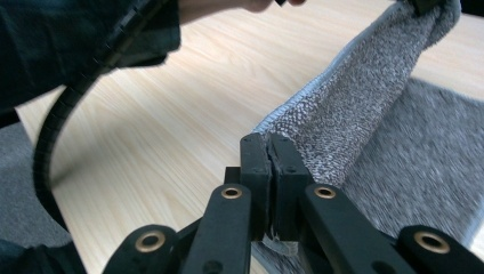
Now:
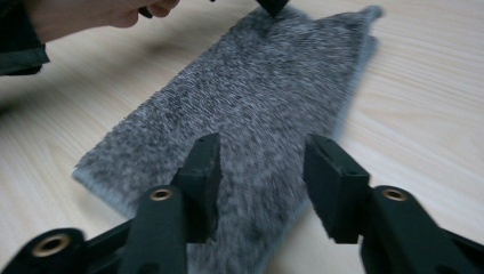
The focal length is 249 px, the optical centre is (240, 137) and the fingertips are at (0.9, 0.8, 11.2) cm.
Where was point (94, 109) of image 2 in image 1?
[207, 159]
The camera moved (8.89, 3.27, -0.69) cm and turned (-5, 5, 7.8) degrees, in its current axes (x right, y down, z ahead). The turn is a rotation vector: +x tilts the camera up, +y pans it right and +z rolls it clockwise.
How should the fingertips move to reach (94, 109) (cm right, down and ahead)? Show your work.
Match in image 1: (207, 159)
Lens distortion: small
Without the rotation = (207, 159) rotated by (5, -5, -7.8) degrees = (187, 143)
Shift in x = 187 - 94 = 93 px
Pixels from centre = 187 - 240 = -53 px
Depth = (focal length · move right - pixels from centre · move ahead) / shift = (249 · 8.89 - (-53) · (-0.69)) / 93 = (2213.61 - 36.57) / 93 = 2177.04 / 93 = 23.4 cm
Right of the camera ≈ -14.0 cm
Down from the camera ≈ -2.7 cm
Offset = (right, down, depth) - fingertips = (-14.0, -2.7, 23.4) - (0.9, 0.8, 11.2) = (-14.9, -3.5, 12.2) cm
Between the fingers? no
